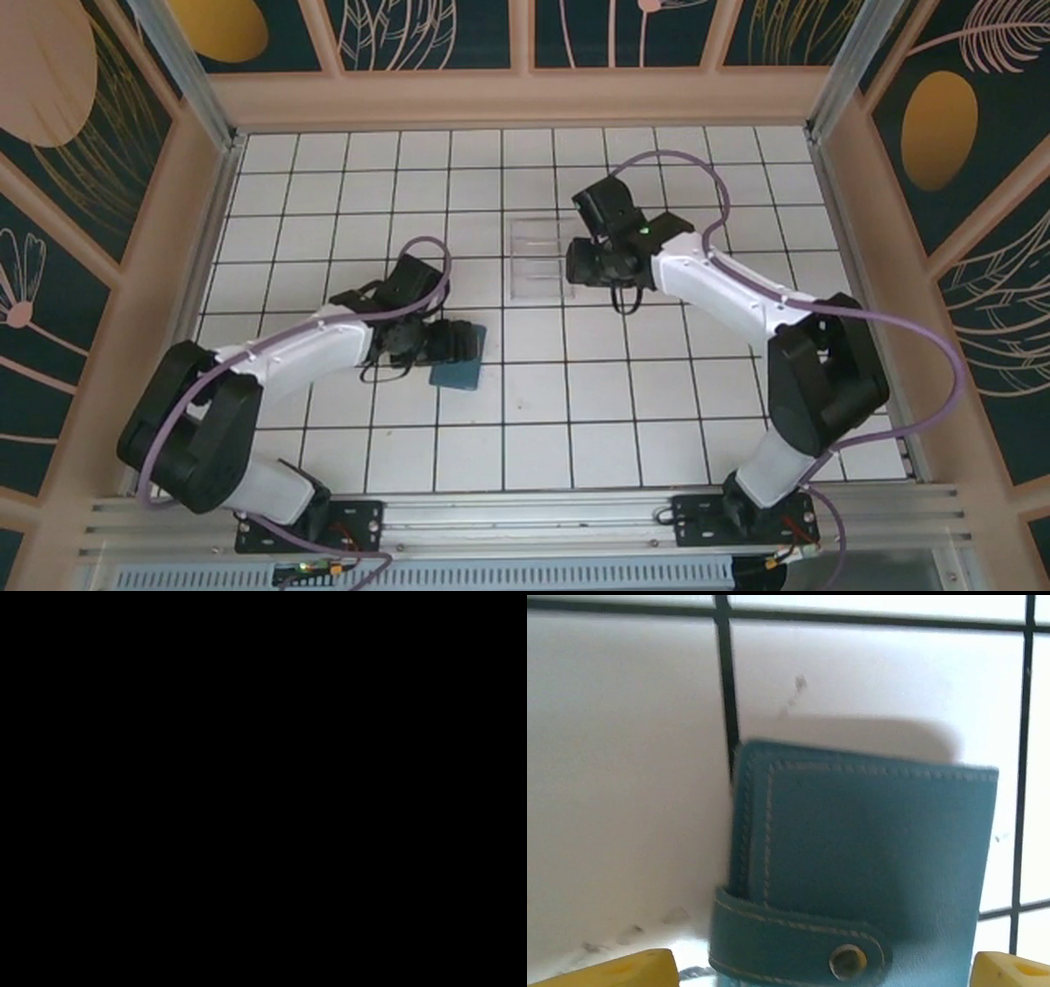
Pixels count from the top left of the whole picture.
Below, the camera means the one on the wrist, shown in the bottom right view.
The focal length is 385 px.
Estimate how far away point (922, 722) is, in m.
0.121
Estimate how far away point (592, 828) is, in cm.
10.0
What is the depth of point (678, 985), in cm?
9.5
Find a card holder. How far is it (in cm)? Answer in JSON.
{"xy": [864, 856], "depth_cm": 10.2}
